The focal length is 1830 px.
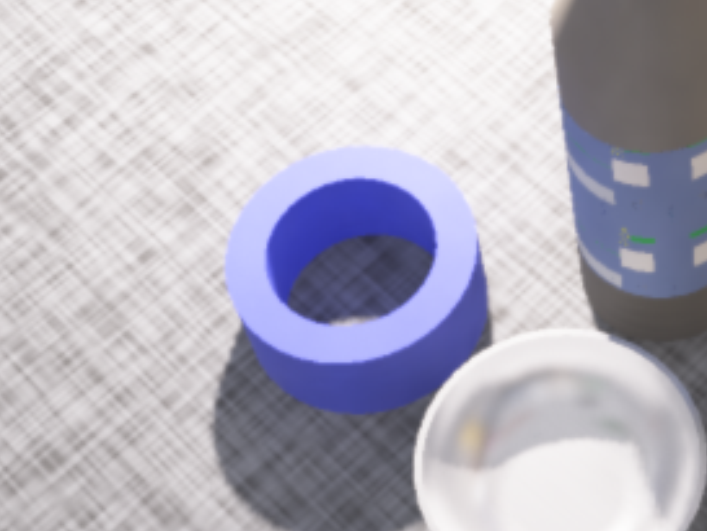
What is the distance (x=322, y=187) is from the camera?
83.0cm

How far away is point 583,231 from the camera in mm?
772

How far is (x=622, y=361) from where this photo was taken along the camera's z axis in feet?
2.565

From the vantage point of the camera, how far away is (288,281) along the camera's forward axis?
2.803ft

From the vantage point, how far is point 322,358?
2.567 feet

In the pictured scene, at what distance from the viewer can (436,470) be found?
77.5 centimetres

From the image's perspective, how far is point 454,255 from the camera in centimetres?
79.8
